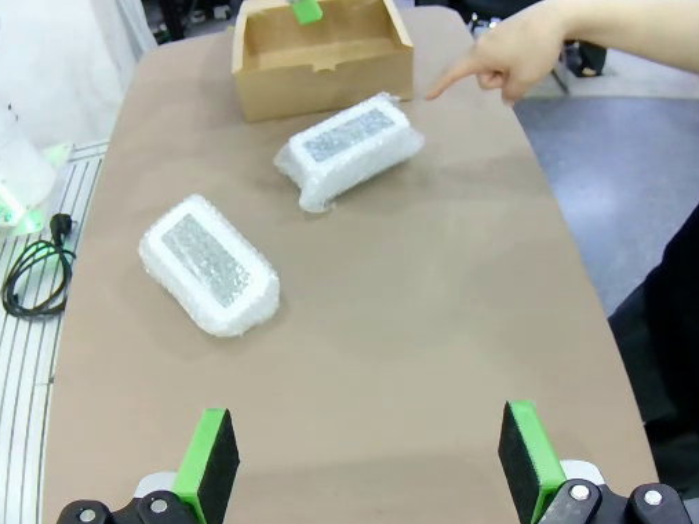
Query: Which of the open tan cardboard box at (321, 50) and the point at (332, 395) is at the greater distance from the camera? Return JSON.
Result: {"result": "open tan cardboard box at (321, 50)"}
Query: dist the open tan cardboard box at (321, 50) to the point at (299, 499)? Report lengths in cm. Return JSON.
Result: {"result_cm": 67.4}
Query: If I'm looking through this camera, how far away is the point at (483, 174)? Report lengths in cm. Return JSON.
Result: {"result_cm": 60.0}
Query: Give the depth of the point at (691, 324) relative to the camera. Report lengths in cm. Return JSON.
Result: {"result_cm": 51.3}
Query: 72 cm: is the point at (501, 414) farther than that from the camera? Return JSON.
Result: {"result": false}
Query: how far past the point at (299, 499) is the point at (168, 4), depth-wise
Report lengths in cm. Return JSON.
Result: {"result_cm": 152.1}
